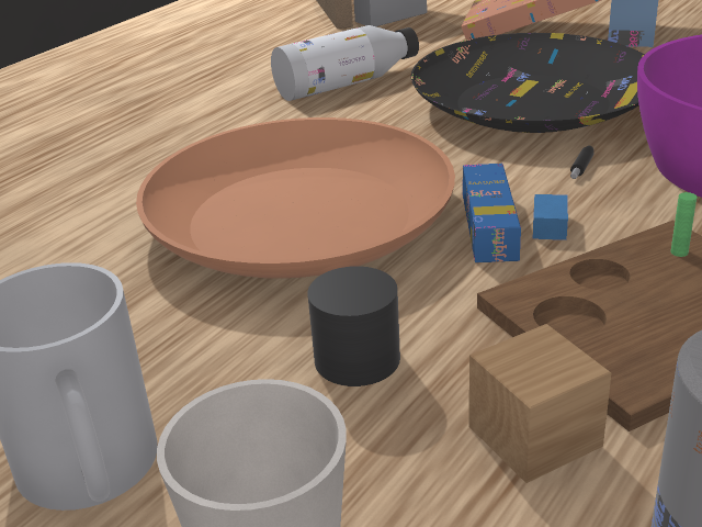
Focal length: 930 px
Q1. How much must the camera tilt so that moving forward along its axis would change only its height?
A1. 58°

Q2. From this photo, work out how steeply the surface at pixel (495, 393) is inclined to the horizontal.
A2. 90°

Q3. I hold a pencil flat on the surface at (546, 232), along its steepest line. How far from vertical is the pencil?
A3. 0°

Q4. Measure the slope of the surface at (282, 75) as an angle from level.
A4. 90°

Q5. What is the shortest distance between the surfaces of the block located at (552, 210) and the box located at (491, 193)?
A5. 1.3 centimetres

